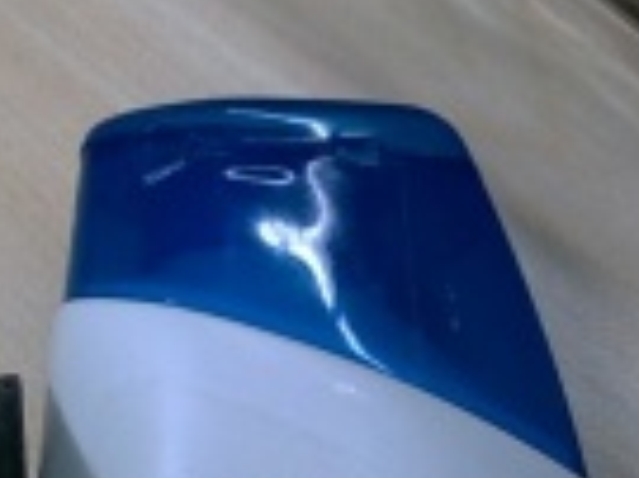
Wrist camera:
Question: Can you tell how far the blue cap at pixel (300, 229) is from the camera?
Answer: The depth at the blue cap at pixel (300, 229) is 9.6 cm.

Question: Point (357, 267) is how far from the camera?
Answer: As far as I can tell, point (357, 267) is 9.5 cm from the camera.

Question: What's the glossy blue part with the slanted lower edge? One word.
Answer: Cap

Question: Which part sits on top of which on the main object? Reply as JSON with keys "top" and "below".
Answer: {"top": "blue cap", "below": "white bottle body"}

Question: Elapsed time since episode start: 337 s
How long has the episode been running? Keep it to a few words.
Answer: 337 seconds

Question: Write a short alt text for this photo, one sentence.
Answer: A white bottle with a shiny blue cap on a light wood-grain surface.

Question: Is point (485, 78) at less than 30 cm from the camera? Yes or no?
Answer: yes

